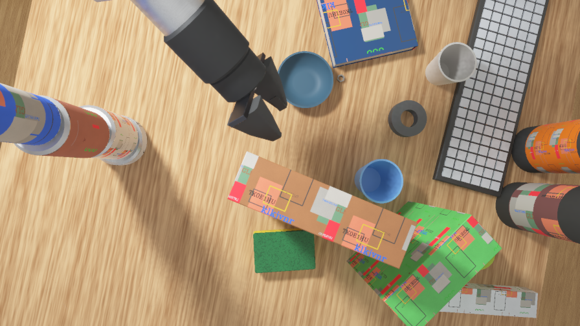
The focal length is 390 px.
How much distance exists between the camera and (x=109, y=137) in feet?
1.806

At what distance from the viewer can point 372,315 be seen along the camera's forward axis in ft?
2.366

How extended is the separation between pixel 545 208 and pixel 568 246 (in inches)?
48.13

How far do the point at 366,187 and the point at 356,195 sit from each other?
22 millimetres

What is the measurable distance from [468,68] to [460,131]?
113 millimetres

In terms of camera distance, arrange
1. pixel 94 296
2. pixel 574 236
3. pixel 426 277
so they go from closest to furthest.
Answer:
pixel 426 277
pixel 574 236
pixel 94 296

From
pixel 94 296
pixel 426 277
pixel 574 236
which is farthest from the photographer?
pixel 94 296

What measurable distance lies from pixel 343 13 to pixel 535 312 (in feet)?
2.083

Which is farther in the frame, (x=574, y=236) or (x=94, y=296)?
(x=94, y=296)

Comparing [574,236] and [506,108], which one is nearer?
[574,236]

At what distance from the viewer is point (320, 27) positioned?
722mm

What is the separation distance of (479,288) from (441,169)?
8.68 inches

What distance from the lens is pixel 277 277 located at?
709mm

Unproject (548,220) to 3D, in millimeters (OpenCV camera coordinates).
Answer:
(399, 89, 606)

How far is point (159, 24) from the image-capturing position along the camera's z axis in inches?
14.45

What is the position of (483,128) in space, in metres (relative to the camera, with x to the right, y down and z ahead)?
(0.359, -0.064, 0.728)

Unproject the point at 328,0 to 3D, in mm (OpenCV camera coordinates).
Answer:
(68, -288, 697)

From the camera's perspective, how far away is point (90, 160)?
68.8 centimetres

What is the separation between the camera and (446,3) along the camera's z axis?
740 millimetres

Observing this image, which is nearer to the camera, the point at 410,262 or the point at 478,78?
the point at 410,262

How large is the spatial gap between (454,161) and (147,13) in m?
0.579

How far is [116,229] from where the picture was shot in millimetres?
690

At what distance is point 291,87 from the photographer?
0.712 m
